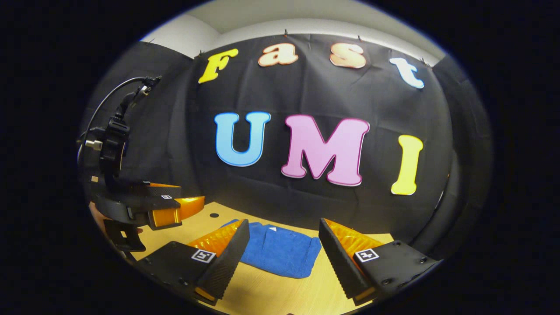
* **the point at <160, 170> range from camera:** 27.1 in
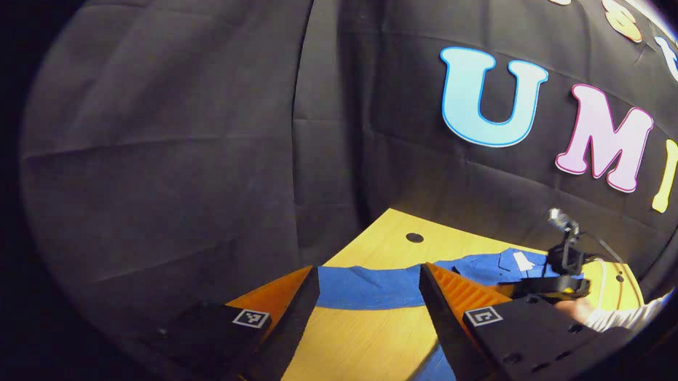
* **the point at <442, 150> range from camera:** 25.6 in
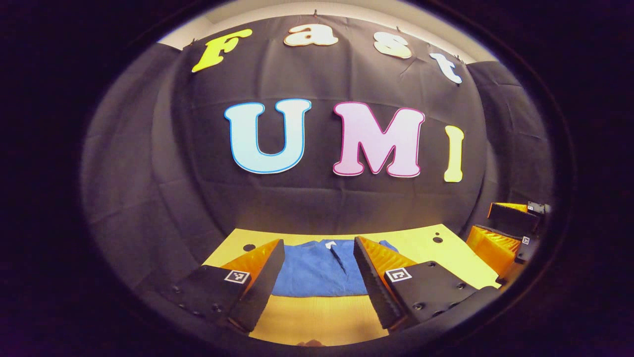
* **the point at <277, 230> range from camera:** 26.8 in
